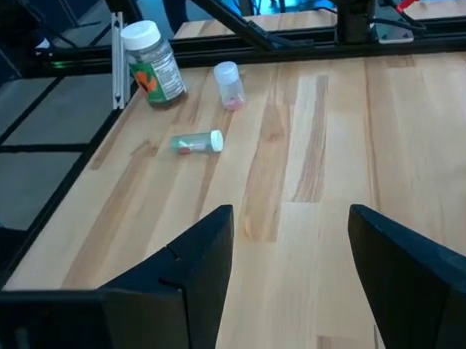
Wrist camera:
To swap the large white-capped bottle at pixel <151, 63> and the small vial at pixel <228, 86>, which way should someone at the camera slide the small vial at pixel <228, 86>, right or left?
left
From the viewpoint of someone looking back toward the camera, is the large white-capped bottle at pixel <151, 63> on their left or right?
right
